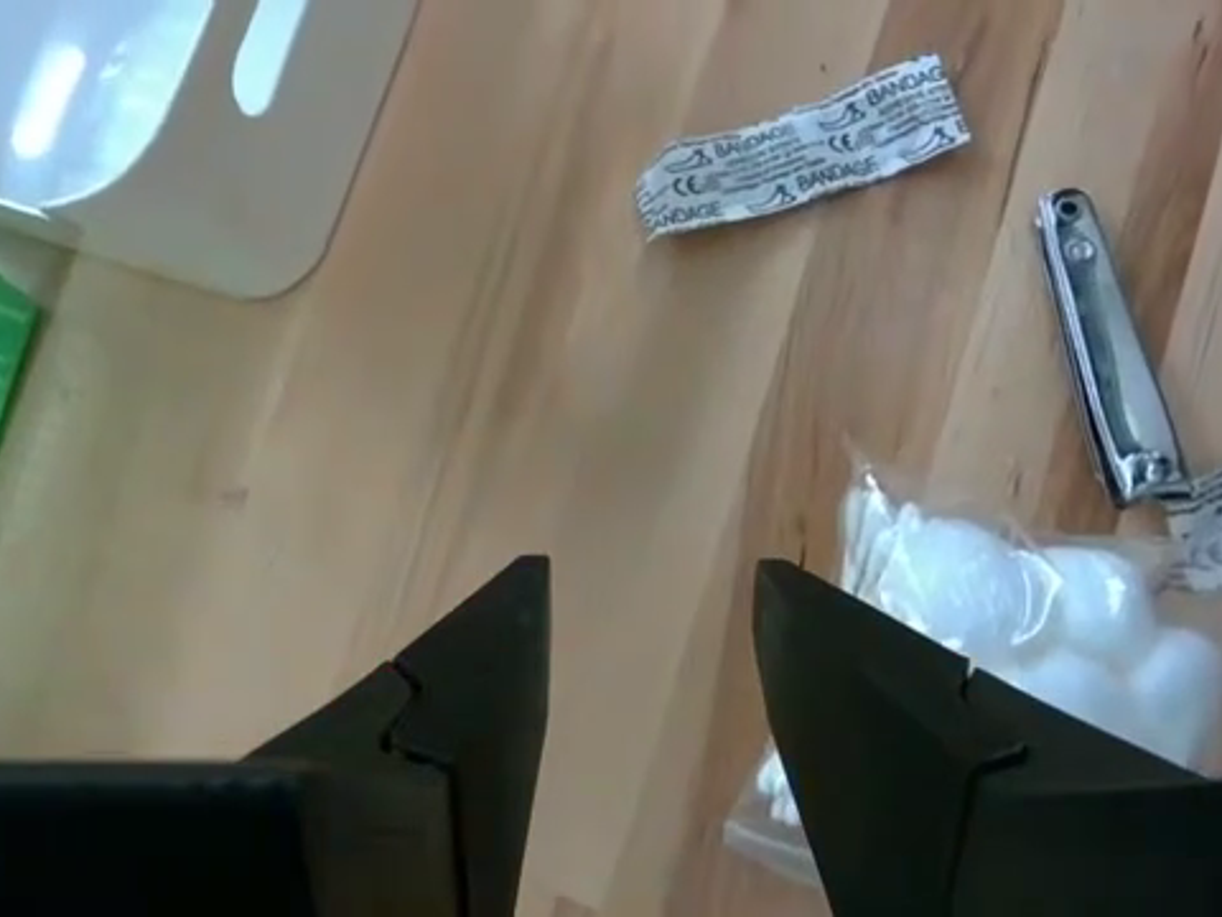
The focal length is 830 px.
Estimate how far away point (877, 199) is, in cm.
21.7
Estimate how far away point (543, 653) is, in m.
0.098
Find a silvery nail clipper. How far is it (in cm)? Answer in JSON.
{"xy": [1106, 345], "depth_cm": 19.3}
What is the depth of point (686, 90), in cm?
23.3
